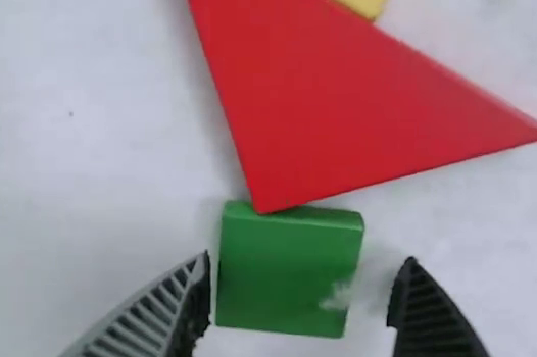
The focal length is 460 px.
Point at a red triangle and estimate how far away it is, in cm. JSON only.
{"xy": [339, 86], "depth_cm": 9.9}
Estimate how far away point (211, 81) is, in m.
0.106
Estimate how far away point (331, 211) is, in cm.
11.8
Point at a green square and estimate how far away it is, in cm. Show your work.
Pixel: (287, 267)
Edge pixels: (219, 262), (355, 276)
Size in the image = sqrt((355 - 219)**2 + (276 - 262)**2) = 137 px
Real size ~ 3.5 cm
Depth = focal length * real size / size in the image = 460 * 3.5 / 137 = 11.8 cm
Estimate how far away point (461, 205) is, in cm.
11.5
